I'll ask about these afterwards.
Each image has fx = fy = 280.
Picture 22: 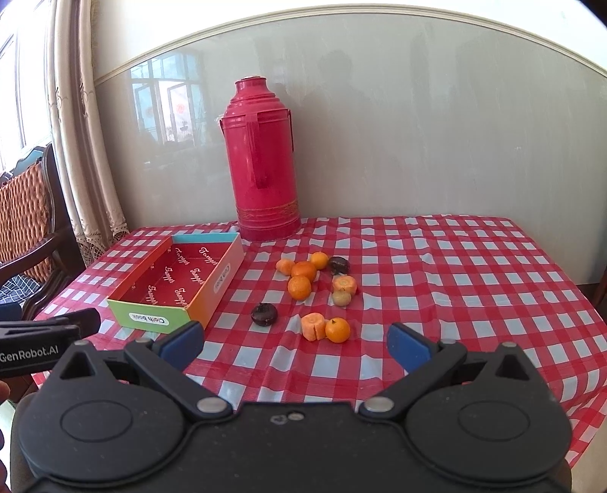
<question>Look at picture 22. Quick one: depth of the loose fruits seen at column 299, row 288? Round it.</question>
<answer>About 42 cm.</answer>
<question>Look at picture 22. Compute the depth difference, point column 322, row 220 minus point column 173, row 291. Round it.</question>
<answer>Roughly 22 cm.</answer>
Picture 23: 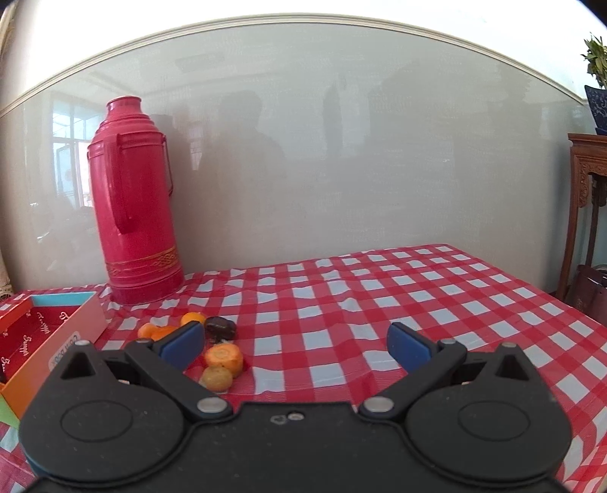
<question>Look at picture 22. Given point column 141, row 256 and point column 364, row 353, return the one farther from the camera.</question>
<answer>Point column 141, row 256 is further.</answer>
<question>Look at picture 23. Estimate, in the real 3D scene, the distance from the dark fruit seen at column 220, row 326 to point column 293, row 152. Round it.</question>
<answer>About 38 cm.</answer>
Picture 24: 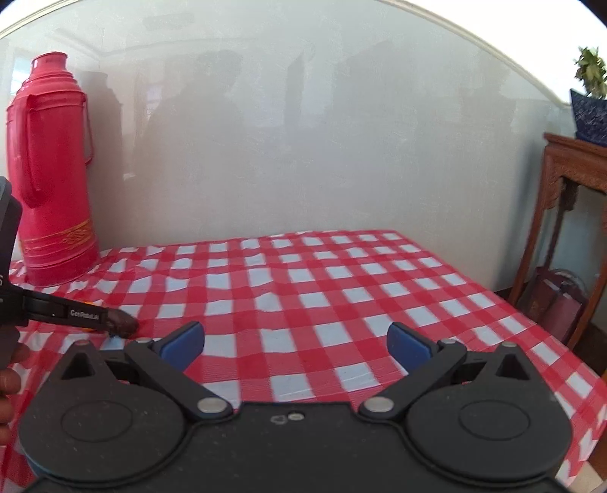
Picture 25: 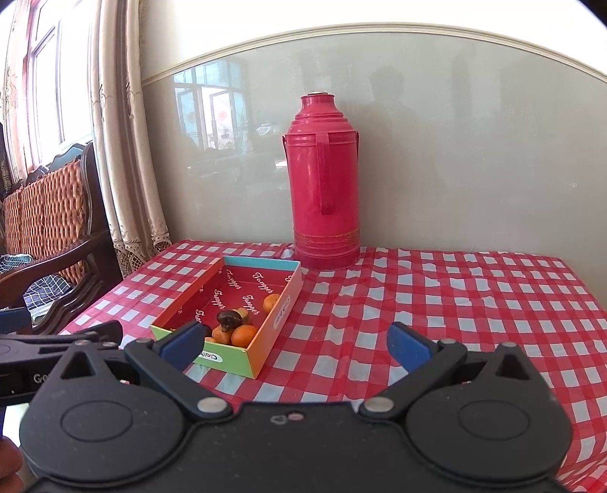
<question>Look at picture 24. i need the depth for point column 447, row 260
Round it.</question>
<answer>The camera is 70 cm from point column 447, row 260.</answer>
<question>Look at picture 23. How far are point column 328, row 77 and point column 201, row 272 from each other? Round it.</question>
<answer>Estimated: 48 cm.</answer>
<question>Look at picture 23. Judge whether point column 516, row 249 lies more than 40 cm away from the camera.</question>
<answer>Yep.</answer>
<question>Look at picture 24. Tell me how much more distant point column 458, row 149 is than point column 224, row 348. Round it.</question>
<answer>34 cm more distance.</answer>
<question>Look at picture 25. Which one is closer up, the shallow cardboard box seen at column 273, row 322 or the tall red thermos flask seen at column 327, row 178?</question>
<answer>The shallow cardboard box is closer to the camera.</answer>
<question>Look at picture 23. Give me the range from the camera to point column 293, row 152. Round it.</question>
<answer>54 cm, roughly.</answer>
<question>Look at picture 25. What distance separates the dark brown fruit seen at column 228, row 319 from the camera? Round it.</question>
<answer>Estimated at 39 cm.</answer>
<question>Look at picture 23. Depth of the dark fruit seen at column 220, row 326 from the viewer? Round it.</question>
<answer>Maybe 31 cm.</answer>
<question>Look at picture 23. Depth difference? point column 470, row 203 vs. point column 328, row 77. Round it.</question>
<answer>Roughly 11 cm farther from the camera.</answer>
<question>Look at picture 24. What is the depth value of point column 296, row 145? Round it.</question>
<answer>Roughly 49 cm.</answer>
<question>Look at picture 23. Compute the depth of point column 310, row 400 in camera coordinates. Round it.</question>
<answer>About 22 cm from the camera.</answer>
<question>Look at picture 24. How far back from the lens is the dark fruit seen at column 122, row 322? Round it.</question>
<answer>Somewhere near 23 cm.</answer>
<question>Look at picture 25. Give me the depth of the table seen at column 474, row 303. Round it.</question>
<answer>Its depth is about 43 cm.</answer>
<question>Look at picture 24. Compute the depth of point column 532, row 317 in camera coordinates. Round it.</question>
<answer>Approximately 61 cm.</answer>
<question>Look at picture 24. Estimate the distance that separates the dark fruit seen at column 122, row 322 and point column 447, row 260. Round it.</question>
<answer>Roughly 75 cm.</answer>
